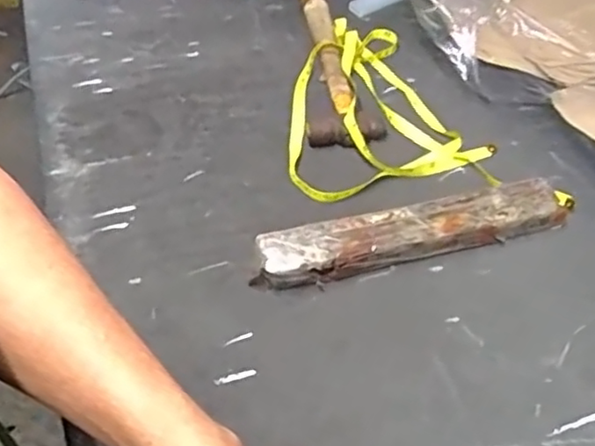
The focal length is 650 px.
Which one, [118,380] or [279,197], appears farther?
[279,197]

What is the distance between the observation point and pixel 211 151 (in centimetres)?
62.6

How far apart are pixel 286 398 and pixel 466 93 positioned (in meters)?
0.369

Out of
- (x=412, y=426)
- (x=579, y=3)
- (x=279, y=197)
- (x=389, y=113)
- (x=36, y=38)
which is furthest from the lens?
(x=579, y=3)

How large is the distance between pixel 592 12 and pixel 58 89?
65.2 centimetres

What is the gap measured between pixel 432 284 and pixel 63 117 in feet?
1.293

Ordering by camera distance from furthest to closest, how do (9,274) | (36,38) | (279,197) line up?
(36,38) → (279,197) → (9,274)

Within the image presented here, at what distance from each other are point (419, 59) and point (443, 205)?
0.728ft

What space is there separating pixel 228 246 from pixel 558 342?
273mm

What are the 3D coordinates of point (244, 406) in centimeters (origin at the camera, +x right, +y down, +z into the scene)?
(-3.7, 13.0, 46.0)

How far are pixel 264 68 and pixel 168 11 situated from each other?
15.9cm

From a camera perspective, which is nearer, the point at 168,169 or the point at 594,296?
the point at 594,296

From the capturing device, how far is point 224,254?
54.2 cm

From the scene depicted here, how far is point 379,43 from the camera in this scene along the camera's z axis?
0.734 metres

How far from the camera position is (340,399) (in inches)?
18.31

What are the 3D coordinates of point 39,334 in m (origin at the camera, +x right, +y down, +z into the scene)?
(-0.131, 0.057, 0.335)

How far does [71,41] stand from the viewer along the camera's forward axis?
2.396 feet

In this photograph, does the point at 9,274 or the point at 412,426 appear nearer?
the point at 9,274

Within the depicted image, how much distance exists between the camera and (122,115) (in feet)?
2.101

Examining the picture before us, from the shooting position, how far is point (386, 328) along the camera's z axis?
0.505m

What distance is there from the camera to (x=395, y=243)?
0.523m

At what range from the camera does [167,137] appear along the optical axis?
2.092ft

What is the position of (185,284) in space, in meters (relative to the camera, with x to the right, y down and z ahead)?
(-0.090, 0.050, 0.530)
